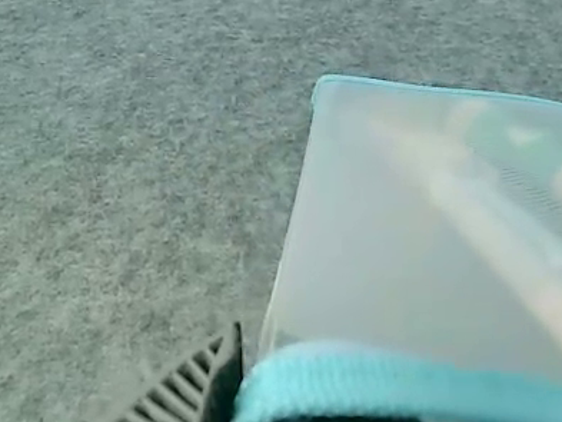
I'm trying to figure out if the point at 392,50 or the point at 117,324 is closer to the camera. Which?
Answer:
the point at 117,324
How much distance separates the camera from the point at 303,112 in cm?
Answer:
around 30.2 centimetres
From where this photo was taken, how far away is the point at 398,69 in cm?
Answer:
around 31.7 centimetres
In the actual world, the point at 398,69 is how far from the point at 392,50 in cm?
Answer:
around 1.5 centimetres
